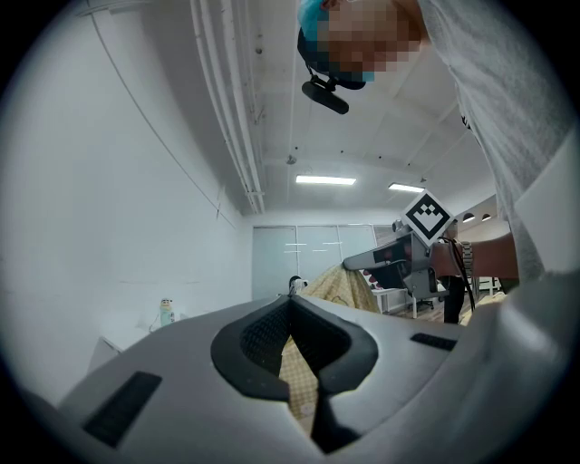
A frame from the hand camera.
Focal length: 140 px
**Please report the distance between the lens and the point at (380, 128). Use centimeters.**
approximately 220 centimeters

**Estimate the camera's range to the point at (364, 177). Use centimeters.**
approximately 333 centimeters

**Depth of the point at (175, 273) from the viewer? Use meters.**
approximately 1.04 meters

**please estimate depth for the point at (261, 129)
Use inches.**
approximately 94 inches

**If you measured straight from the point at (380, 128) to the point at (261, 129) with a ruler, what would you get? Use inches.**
approximately 100 inches

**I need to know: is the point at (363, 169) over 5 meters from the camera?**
no

